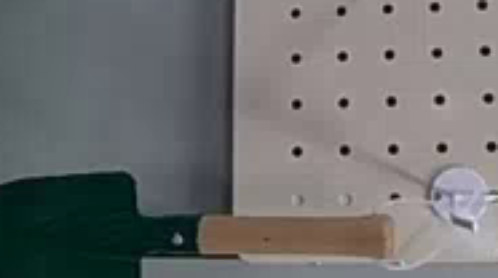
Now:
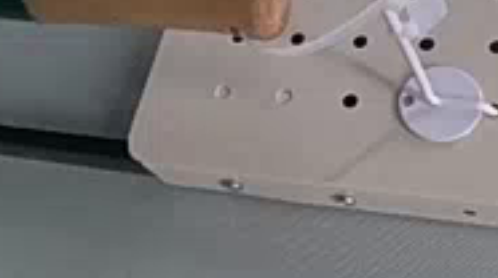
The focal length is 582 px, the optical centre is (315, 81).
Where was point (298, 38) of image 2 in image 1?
[345, 150]
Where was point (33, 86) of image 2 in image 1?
hidden
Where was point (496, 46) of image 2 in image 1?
[491, 146]
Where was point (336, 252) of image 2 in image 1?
out of view
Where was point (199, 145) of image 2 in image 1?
hidden
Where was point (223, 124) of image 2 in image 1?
hidden
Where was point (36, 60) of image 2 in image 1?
[103, 162]
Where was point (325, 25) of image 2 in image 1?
[363, 137]
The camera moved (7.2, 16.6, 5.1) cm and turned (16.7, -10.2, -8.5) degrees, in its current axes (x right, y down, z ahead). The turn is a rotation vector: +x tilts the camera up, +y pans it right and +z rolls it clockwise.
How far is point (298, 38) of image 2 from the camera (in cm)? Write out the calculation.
Same point in image 1: (345, 150)
Lens distortion: small
With the camera's turn undone = (345, 150) rotated by (-16.7, 10.2, 8.5) degrees = (433, 350)
Disparity in y = 350 − 38 = 312 px
Pixels from centre = 350 − 81 = 269 px
Depth = (focal length × move down − pixels from centre × move ahead) ÷ disparity = (582 × 16.6 − 269 × 5.1) ÷ 312 = (9661.2 − 1371.9) ÷ 312 = 8289.3 ÷ 312 = 26.6 cm
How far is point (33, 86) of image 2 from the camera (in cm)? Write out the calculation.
Same point in image 1: hidden, so can't triangulate
Depth by eye ≈ 32.5 cm
